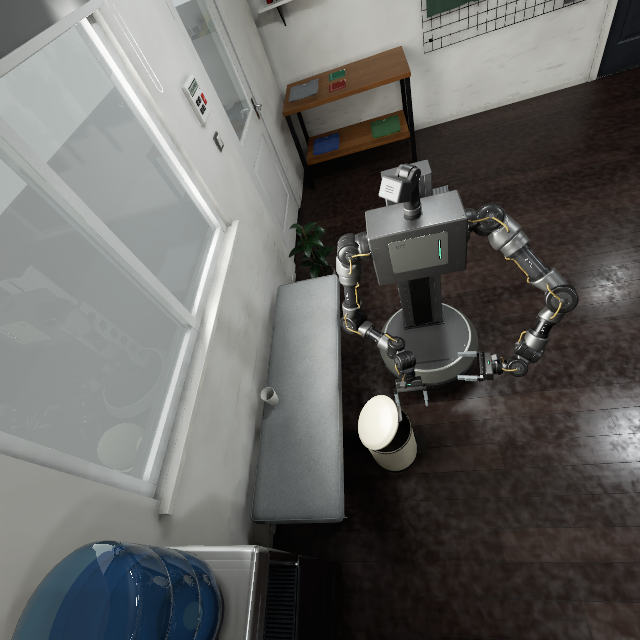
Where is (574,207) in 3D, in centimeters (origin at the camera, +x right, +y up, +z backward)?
(184.0, 81.3, -257.0)

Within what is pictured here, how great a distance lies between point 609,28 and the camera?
3074 mm

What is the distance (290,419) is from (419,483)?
0.745 metres

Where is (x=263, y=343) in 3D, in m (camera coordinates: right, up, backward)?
(-0.344, -0.143, -2.165)

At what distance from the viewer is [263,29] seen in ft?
10.267

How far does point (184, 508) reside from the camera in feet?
4.155

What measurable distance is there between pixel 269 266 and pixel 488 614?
2.155m

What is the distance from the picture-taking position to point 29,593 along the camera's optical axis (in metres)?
0.763

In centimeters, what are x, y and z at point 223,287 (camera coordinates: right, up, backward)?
(-46.6, 15.7, -171.6)

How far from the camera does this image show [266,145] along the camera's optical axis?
115.82 inches

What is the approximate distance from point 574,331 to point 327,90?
2.698m

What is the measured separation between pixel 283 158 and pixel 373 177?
902 millimetres

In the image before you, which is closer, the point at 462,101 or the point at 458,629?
the point at 458,629

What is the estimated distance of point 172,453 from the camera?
1255 mm

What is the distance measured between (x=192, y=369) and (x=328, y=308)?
0.915 meters

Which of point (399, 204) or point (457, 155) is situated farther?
point (457, 155)

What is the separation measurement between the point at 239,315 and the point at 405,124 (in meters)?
2.671

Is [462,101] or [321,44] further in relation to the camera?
[462,101]

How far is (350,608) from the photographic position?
1614 millimetres

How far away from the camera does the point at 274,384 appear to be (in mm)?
1915

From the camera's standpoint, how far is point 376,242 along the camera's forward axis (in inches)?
52.25

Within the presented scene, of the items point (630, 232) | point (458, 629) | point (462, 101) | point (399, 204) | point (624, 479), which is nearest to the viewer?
point (399, 204)

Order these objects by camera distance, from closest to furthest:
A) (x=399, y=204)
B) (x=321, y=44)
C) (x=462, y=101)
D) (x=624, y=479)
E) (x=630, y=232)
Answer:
(x=399, y=204) < (x=624, y=479) < (x=630, y=232) < (x=321, y=44) < (x=462, y=101)
